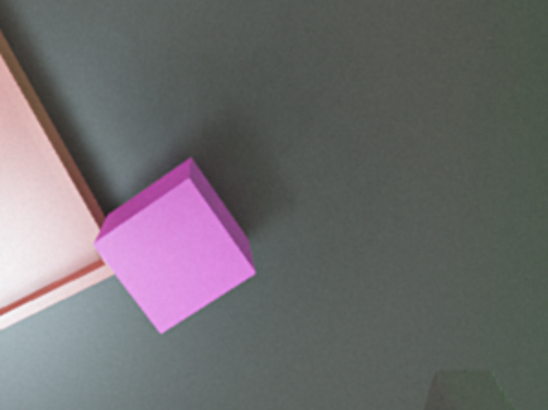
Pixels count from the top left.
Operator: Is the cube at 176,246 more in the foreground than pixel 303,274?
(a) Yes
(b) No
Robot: (a) Yes
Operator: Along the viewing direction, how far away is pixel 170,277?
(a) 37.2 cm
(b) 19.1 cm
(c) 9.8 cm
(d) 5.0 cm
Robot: (b) 19.1 cm
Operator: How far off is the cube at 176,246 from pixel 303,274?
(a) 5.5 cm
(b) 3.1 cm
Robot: (a) 5.5 cm
